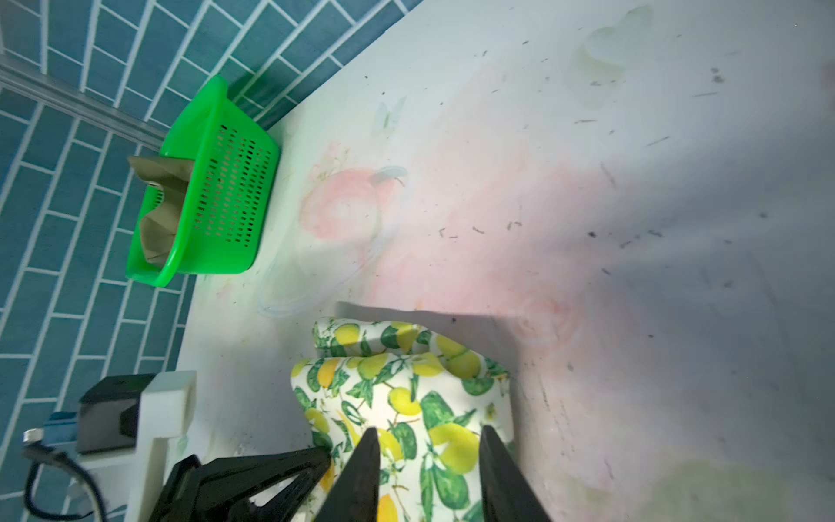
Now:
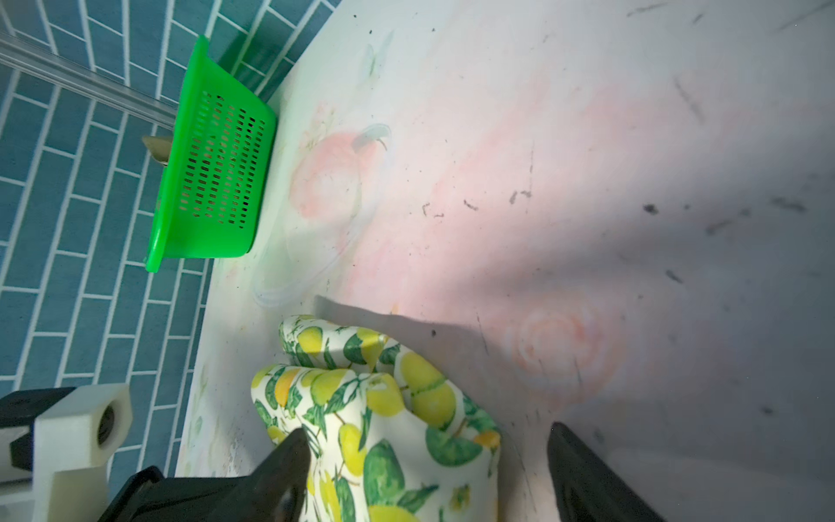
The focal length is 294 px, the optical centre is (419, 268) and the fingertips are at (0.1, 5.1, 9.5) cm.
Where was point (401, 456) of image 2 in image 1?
[447, 398]
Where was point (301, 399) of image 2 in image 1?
[348, 378]
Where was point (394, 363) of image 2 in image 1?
[428, 342]
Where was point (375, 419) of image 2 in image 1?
[422, 379]
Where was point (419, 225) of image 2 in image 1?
[437, 243]
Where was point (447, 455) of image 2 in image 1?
[477, 390]
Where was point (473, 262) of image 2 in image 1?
[482, 269]
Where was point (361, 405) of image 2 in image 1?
[408, 372]
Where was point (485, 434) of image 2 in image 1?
[499, 375]
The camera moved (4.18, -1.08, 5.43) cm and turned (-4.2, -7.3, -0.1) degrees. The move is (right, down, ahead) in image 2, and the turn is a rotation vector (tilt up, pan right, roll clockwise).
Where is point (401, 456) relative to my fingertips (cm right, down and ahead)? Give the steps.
Same point in image 1: (447, 398)
Lens distortion: small
Corrected for the turn = (447, 398) rotated by (4.2, 7.3, 0.1) degrees = (484, 375)
Shift in x = 484 - 401 = 83 px
Pixels from centre = 484 - 419 = 65 px
Depth = (focal length * move right - pixels from centre * move ahead) / shift = (294 * 4.18 - 65 * 5.43) / 83 = (1228.92 - 352.95) / 83 = 875.97 / 83 = 10.6 cm
Right of the camera ≈ -0.7 cm
Down from the camera ≈ 6.4 cm
From the fingertips = (right, down, depth) - fingertips = (-0.7, 6.4, 10.6) - (0.1, 5.1, 9.5) = (-0.8, 1.3, 1.1) cm
Is that point where the fingertips would close? maybe
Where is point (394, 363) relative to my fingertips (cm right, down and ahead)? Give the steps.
Same point in image 1: (428, 342)
Lens distortion: small
Corrected for the turn = (428, 342) rotated by (4.2, 7.3, 0.1) degrees = (465, 320)
Shift in x = 465 - 394 = 71 px
Pixels from centre = 465 - 419 = 46 px
Depth = (focal length * move right - pixels from centre * move ahead) / shift = (294 * 4.18 - 46 * 5.43) / 71 = (1228.92 - 249.78) / 71 = 979.14 / 71 = 13.8 cm
Right of the camera ≈ -1.2 cm
Down from the camera ≈ 4.2 cm
From the fingertips = (right, down, depth) - fingertips = (-1.2, 4.2, 13.8) - (0.1, 5.1, 9.5) = (-1.3, -0.9, 4.3) cm
Is that point where the fingertips would close? no
